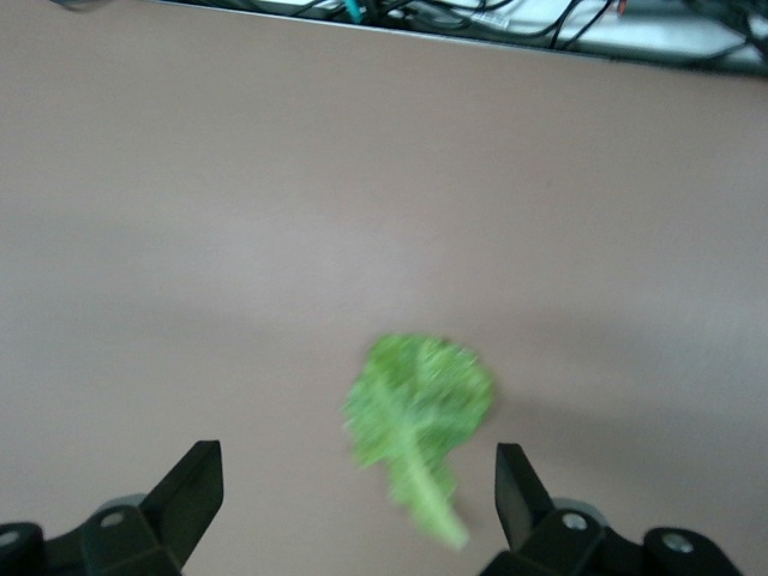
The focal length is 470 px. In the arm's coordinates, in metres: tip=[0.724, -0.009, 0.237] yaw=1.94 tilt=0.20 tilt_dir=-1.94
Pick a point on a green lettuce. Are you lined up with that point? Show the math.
Green lettuce: pixel (420, 399)
Going straight down, the gripper lands at: (417, 379)
Error right in the image ≈ 0.002 m
Error up in the image ≈ -0.016 m
Image right, in the arm's axes = (cos(yaw), sin(yaw)) = (cos(1.94), sin(1.94)) = (-0.361, 0.933)
Image up, in the arm's axes = (-sin(yaw), cos(yaw)) = (-0.933, -0.361)
Move = error right · image right + error up · image up = 0.002 · (-0.361, 0.933) + (-0.016) · (-0.933, -0.361) = (0.014, 0.008) m
Target = tip + move = (0.724, -0.009) + (0.014, 0.008) = (0.738, -0.001) m
Length of the move = √(0.014² + 0.008²) = 0.016 m
Lined up (within 0.02 m)? 0.016 < 0.02, so yes
